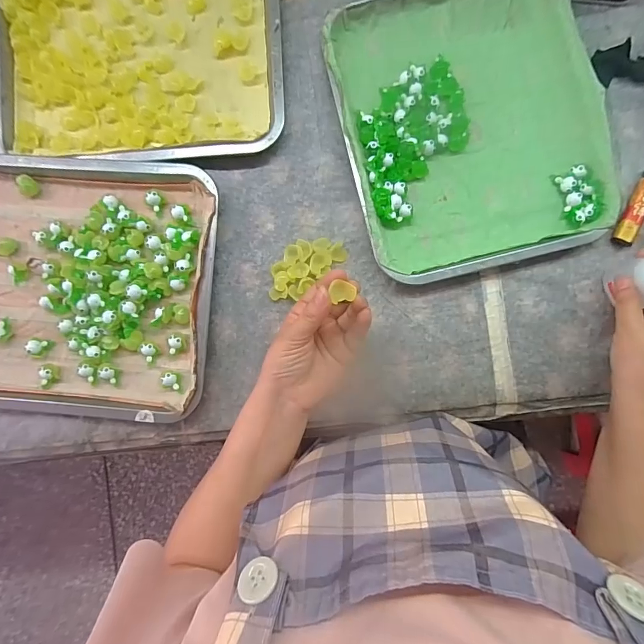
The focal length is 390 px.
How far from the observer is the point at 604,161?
0.37 metres

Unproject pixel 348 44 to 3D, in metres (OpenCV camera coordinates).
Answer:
(0.029, -0.289, 0.408)

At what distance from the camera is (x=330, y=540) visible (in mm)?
246

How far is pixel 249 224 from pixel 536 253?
0.955 feet

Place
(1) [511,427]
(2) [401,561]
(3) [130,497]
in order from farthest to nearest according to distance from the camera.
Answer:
(3) [130,497] > (1) [511,427] > (2) [401,561]

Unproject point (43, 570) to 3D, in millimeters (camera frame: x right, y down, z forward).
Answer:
(-816, 732, 1183)

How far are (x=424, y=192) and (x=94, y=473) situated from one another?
4.000 feet

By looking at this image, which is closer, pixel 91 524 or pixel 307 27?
pixel 307 27

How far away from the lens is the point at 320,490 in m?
0.28

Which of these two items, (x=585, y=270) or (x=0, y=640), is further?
(x=0, y=640)

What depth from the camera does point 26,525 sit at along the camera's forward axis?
1207mm

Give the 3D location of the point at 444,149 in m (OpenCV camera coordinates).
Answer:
(0.128, -0.178, 0.400)

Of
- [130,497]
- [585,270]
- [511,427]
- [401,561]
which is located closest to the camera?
[401,561]

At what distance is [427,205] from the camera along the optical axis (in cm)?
40.3

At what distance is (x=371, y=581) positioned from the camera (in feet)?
0.68

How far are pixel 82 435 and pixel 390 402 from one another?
32.8 cm

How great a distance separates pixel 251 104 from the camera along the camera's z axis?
1.371 ft

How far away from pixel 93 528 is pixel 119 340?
1.08 metres

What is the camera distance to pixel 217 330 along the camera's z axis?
420 mm

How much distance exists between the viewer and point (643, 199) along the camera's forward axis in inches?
14.72

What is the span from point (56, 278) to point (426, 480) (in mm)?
410

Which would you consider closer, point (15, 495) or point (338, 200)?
point (338, 200)

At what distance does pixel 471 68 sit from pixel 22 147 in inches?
18.93
